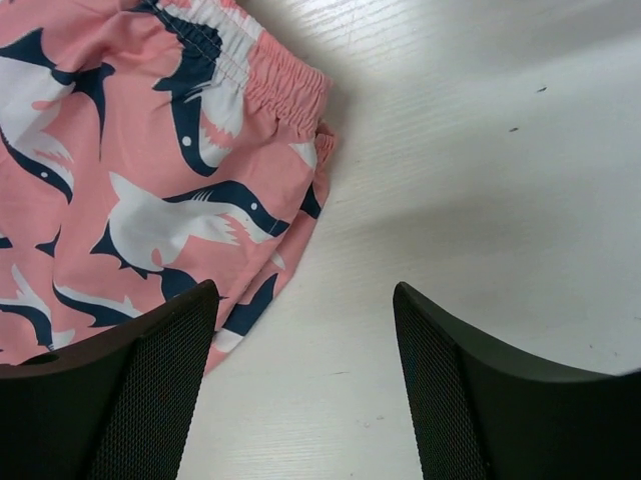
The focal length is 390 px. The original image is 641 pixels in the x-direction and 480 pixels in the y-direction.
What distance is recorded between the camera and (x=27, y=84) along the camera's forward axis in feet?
0.653

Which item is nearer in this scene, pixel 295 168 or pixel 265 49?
pixel 265 49

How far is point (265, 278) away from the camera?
0.881ft

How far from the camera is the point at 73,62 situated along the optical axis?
186 mm

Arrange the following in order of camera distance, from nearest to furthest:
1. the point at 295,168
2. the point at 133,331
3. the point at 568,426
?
the point at 568,426, the point at 133,331, the point at 295,168

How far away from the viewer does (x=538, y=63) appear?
0.627ft

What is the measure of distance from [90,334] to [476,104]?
0.325 meters

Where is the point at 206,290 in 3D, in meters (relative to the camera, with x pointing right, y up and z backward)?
(-0.040, -0.015, -0.136)

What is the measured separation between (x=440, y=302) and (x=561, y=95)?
0.445 ft

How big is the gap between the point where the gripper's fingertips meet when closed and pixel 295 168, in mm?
77

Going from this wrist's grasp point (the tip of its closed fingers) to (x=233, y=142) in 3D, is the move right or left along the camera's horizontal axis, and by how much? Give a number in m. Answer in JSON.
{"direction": "left", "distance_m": 0.035}

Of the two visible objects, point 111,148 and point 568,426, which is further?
point 111,148

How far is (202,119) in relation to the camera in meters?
0.177

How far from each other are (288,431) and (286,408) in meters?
0.029

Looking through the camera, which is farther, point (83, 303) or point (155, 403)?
point (83, 303)

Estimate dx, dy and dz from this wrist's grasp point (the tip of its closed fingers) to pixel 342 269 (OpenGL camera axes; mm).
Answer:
(19, 1, -115)

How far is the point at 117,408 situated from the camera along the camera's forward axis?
0.252 ft

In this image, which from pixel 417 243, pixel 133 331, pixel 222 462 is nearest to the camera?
pixel 133 331

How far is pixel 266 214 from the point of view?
0.218 meters

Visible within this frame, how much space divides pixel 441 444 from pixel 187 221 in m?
0.178

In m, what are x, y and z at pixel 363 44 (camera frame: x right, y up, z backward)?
(0.021, 0.107, -0.205)

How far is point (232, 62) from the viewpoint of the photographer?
17.1cm

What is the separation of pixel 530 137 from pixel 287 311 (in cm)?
19.0

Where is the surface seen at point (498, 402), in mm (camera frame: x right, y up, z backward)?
(28, -25, -63)

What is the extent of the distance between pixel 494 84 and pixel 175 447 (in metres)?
0.210

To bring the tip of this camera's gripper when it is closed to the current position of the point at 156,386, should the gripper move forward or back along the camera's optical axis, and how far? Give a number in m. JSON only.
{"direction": "back", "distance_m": 0.054}

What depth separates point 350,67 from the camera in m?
0.211
